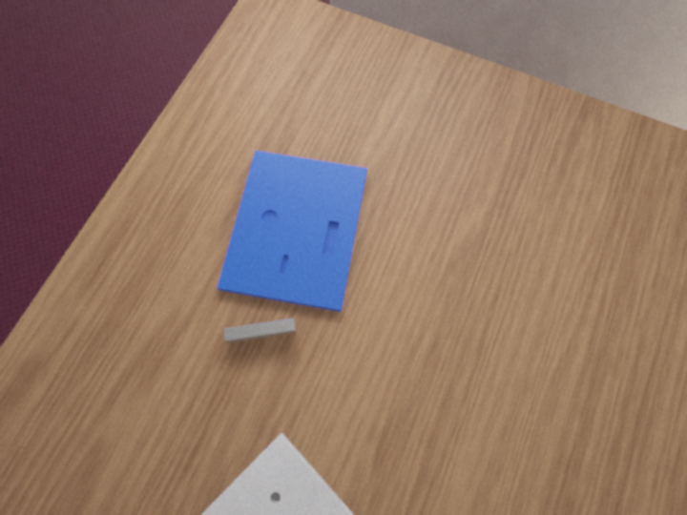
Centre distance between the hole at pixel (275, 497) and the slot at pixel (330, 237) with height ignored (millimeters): 232 mm
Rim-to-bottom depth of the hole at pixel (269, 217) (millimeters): 3 mm
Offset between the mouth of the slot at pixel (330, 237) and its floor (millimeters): 5 mm
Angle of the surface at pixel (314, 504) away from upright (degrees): 90 deg
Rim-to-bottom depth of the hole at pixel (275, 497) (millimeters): 7 mm
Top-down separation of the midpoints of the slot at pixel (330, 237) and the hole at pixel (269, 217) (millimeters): 65 mm
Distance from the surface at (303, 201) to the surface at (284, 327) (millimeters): 130 mm
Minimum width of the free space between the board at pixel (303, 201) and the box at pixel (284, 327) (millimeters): 16 mm
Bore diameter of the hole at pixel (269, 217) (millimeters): 16 mm
